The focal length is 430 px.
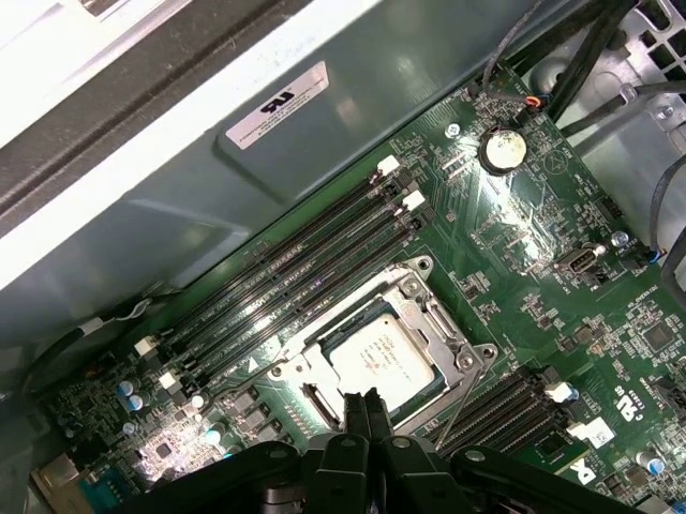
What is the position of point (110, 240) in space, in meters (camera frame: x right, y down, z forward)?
(-0.064, -0.007, 0.117)

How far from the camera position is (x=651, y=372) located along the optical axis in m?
0.214

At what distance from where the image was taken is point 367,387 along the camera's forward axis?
0.691 ft

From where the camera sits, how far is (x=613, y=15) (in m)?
0.214

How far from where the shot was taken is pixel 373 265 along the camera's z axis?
217 millimetres

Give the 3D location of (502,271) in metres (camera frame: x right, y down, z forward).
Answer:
(0.082, 0.003, 0.216)

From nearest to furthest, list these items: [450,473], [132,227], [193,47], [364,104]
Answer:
1. [193,47]
2. [450,473]
3. [132,227]
4. [364,104]

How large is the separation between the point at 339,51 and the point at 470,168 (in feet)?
0.432

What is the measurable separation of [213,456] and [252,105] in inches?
7.53

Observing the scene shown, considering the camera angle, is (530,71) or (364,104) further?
(530,71)

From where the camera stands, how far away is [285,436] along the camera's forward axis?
8.63 inches

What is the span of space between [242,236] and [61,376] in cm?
11.3

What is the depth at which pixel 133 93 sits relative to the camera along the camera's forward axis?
69 mm

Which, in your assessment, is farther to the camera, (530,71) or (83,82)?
(530,71)

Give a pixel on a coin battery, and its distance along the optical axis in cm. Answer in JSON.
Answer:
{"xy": [504, 148], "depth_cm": 21.0}

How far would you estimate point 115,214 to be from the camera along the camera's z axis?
104mm

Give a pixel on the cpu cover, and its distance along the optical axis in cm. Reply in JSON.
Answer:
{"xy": [434, 313], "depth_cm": 21.0}

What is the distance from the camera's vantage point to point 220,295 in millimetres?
220

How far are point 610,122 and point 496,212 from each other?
0.085 m
